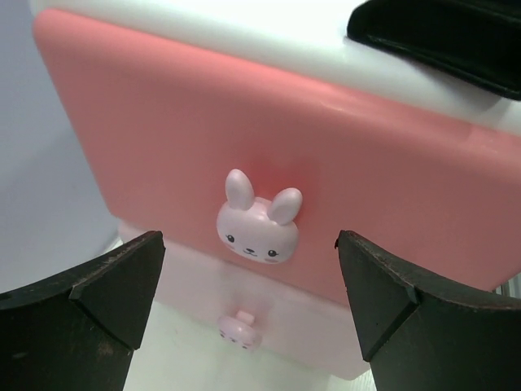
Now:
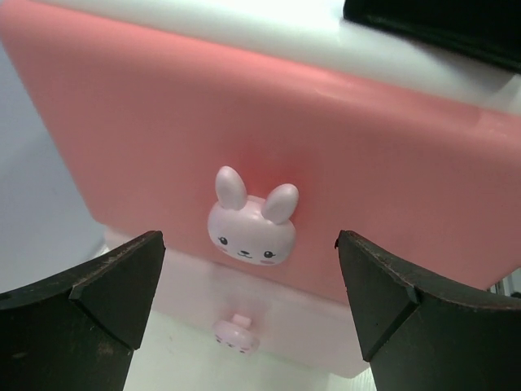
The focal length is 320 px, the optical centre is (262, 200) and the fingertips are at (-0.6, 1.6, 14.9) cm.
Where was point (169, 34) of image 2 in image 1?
[184, 46]
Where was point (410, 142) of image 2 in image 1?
[409, 155]
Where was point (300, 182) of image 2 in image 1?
[305, 186]
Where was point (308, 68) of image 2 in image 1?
[315, 82]
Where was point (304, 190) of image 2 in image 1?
[307, 194]
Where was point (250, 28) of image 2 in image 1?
[261, 43]
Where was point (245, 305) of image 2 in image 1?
[249, 302]
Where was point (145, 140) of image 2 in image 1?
[161, 142]
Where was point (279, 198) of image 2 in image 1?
[283, 201]
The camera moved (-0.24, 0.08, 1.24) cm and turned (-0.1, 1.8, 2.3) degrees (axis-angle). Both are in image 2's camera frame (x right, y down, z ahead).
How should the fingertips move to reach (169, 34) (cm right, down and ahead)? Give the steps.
Match in image 1: (184, 46)
Lens distortion: too large to triangulate
Depth ≈ 15.3 cm
Right of the camera = (x - centre x) × depth / focal length = (169 - 262) × 15.3 / 320 = -4.4 cm
Down from the camera = (y - centre y) × depth / focal length = (34 - 200) × 15.3 / 320 = -7.9 cm
From the fingertips = (right, down, depth) - fingertips = (-4.4, -7.9, 15.3) - (-0.6, 1.6, 14.9) = (-3.8, -9.5, 0.4) cm
Is that point where the fingertips would close? no
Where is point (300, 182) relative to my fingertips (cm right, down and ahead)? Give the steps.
Match in image 1: (305, 186)
Lens distortion: small
Corrected for the turn = (305, 186) rotated by (0.1, -1.8, -2.3) degrees = (294, 184)
Parallax in x = 294 - 300 = -6 px, too small to triangulate
Depth ≈ 17.4 cm
Right of the camera = (x - centre x) × depth / focal length = (300 - 262) × 17.4 / 320 = 2.1 cm
Down from the camera = (y - centre y) × depth / focal length = (182 - 200) × 17.4 / 320 = -1.0 cm
From the fingertips = (right, down, depth) - fingertips = (2.1, -1.0, 17.4) - (-0.6, 1.6, 14.9) = (2.7, -2.6, 2.5) cm
Is that point where the fingertips would close? no
